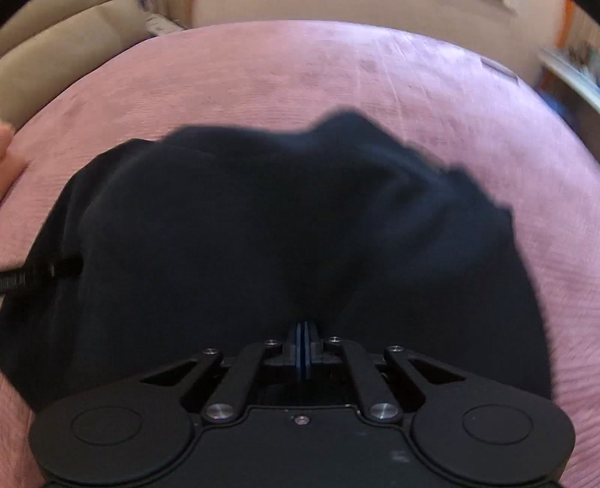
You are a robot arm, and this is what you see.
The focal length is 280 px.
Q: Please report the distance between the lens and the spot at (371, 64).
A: 0.498 m
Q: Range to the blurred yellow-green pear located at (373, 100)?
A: Blurred yellow-green pear not found
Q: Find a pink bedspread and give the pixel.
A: (412, 82)
